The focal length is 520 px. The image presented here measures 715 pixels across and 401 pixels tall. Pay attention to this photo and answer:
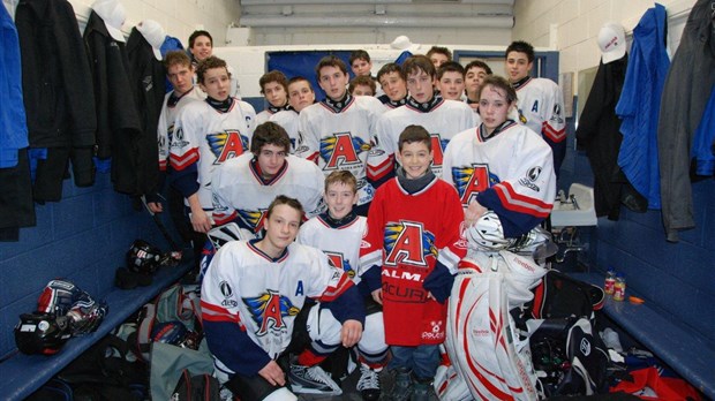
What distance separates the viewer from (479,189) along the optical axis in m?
2.33

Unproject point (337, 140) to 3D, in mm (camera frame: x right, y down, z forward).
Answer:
(-118, -354, 3055)

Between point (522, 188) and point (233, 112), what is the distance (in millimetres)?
1789

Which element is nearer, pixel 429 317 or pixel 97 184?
pixel 429 317

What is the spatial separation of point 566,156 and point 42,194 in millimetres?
3454

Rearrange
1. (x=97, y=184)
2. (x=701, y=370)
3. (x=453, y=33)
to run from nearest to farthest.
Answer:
(x=701, y=370), (x=97, y=184), (x=453, y=33)

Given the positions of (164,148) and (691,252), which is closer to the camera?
(691,252)

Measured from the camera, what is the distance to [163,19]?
13.1 ft

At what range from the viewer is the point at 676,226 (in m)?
2.25

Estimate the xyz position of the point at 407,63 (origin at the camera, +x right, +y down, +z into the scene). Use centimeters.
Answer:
(26, -72, 274)

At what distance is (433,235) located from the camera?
223cm

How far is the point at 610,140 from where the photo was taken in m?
2.90

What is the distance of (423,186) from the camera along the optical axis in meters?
2.21

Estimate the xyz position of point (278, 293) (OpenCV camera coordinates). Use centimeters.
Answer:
(-33, 39, 218)

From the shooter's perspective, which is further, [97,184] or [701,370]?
[97,184]

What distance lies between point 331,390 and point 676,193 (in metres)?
1.77

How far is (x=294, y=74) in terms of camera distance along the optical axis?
16.1 feet

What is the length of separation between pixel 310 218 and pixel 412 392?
0.98 meters

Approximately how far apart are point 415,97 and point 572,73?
1908 mm

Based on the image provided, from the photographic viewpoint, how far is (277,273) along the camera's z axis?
2.15 metres

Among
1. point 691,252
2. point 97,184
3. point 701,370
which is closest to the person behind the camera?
point 701,370

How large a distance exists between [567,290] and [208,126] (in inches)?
85.0

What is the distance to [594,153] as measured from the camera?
3.00 metres
